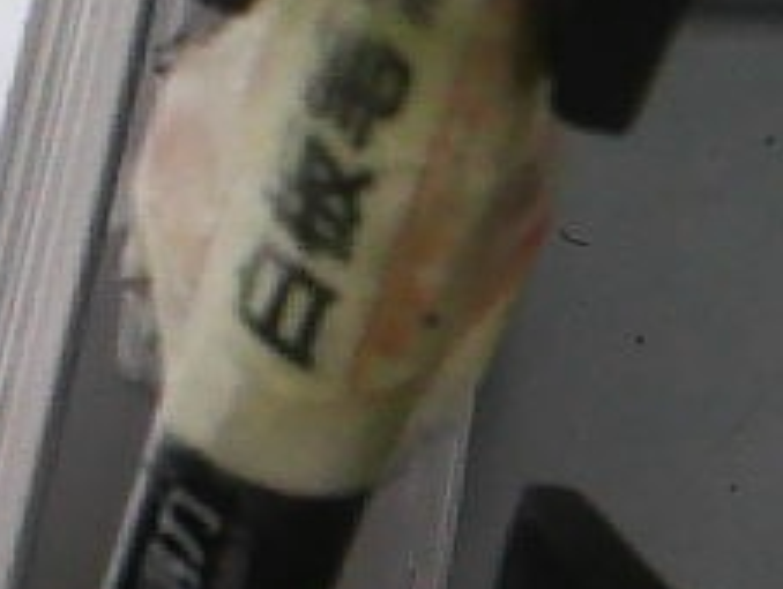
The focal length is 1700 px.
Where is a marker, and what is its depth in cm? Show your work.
Position in the image: (344, 157)
Endpoints: (169, 86), (529, 255)
Span in the image = √((529 − 169)² + (255 − 86)²) = 398 px
Physical span ≈ 2.5 cm
Depth = focal length × physical span ÷ span in the image = 1700 × 2.5 ÷ 398 = 10.7 cm
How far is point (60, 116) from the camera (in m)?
0.266
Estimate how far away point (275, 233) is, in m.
0.102
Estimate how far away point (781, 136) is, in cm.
109.3
